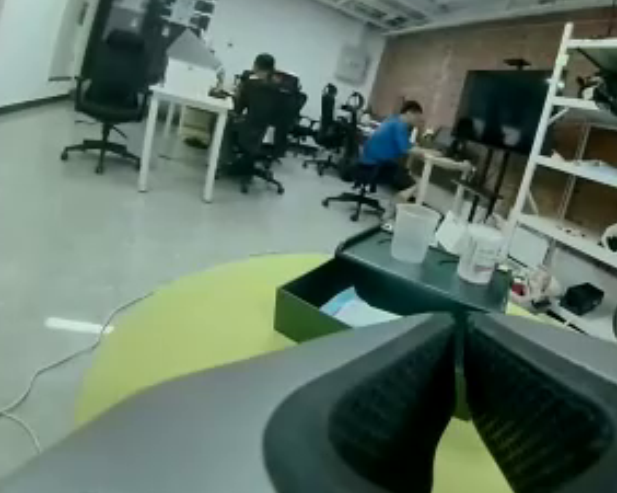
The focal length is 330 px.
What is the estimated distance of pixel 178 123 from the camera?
5201 mm

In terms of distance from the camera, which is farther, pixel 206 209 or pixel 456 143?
pixel 456 143

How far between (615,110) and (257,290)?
2.034 metres

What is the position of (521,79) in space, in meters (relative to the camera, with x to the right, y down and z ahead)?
(1.732, -1.387, 2.150)

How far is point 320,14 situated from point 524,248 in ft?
17.060

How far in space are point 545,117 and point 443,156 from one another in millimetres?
1528

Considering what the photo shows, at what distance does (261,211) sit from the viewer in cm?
304.1

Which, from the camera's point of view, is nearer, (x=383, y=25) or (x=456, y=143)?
(x=456, y=143)

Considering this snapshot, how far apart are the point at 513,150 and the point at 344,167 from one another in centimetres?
163.7

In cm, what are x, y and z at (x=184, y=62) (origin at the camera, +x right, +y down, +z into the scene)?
(-99.6, -125.6, 233.8)

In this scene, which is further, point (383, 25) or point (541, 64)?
point (383, 25)

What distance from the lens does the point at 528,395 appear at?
0.220 feet

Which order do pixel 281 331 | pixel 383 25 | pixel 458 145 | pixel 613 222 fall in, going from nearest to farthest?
1. pixel 281 331
2. pixel 613 222
3. pixel 458 145
4. pixel 383 25

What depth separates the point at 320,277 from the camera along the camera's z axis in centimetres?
47.8

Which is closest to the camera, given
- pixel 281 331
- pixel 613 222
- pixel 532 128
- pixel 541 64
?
pixel 281 331

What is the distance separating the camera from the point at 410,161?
4388mm

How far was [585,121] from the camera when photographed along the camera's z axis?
6.175 feet

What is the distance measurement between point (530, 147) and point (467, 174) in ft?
3.214

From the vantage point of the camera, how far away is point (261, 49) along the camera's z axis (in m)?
5.282

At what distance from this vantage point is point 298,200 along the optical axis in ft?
11.470

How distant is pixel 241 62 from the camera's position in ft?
17.587

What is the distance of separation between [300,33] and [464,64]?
10.170ft

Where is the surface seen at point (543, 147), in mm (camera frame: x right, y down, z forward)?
(1667, -666, 1911)
